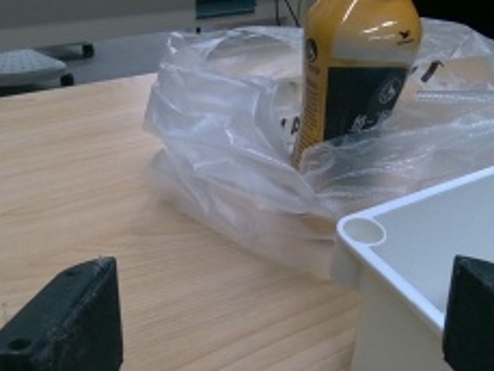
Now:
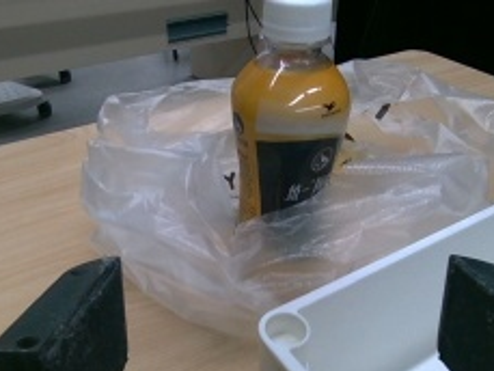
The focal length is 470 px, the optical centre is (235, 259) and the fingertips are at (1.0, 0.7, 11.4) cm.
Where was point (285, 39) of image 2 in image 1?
out of view
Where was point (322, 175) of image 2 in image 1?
[387, 109]
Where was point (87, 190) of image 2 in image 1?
[157, 112]
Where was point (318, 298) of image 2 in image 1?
[392, 208]
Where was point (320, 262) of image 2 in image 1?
[392, 178]
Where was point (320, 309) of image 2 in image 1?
[395, 217]
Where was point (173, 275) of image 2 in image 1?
[245, 188]
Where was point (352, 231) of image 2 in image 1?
[423, 152]
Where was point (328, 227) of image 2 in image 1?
[399, 148]
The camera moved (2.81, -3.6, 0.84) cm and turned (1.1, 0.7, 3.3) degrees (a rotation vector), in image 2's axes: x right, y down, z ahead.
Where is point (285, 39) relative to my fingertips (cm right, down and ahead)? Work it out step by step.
Same point in image 1: out of view, so can't triangulate
Depth ≈ 20.0 cm
Right of the camera = (x − centre x) × depth / focal length = (285 − 235) × 20.0 / 470 = 2.1 cm
Down from the camera = (y − centre y) × depth / focal length = (39 − 259) × 20.0 / 470 = -9.4 cm
Offset = (right, down, depth) − fingertips = (2.1, -9.4, 20.0) − (1.0, 0.7, 11.4) = (1.1, -10.1, 8.6) cm
Between the fingers? no
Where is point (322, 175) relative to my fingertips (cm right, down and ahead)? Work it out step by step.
Same point in image 1: (387, 109)
Lens distortion: small
Without the rotation = (387, 109) rotated by (-1.1, -0.7, -3.3) degrees = (371, 111)
Shift in y = 111 − 175 = -64 px
Pixels from centre = 111 − 259 = -148 px
Depth = (focal length × move down − pixels from centre × move ahead) / shift = (470 × (-3.6) − (-148) × 0.84) / (-64) = (-1692 − (-124.32)) / (-64) = -1567.68 / (-64) = 24.5 cm
Right of the camera = (x − centre x) × depth / focal length = (322 − 235) × 24.5 / 470 = 4.5 cm
Down from the camera = (y − centre y) × depth / focal length = (175 − 259) × 24.5 / 470 = -4.4 cm
Offset = (right, down, depth) − fingertips = (4.5, -4.4, 24.5) − (1.0, 0.7, 11.4) = (3.5, -5.1, 13.1) cm
Between the fingers? no
